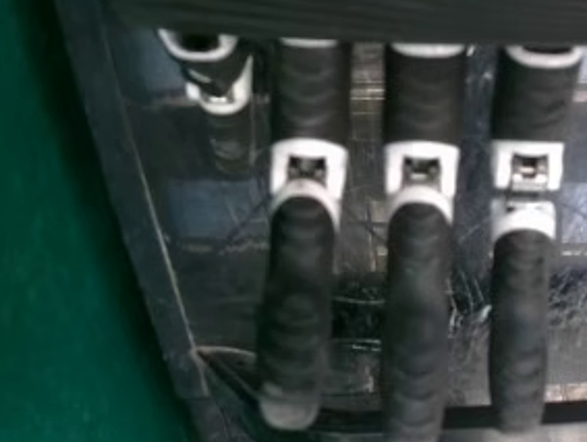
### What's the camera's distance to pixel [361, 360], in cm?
25.2 centimeters

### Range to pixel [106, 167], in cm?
21.5 centimeters

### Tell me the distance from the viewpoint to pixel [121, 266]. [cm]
25.4 centimeters

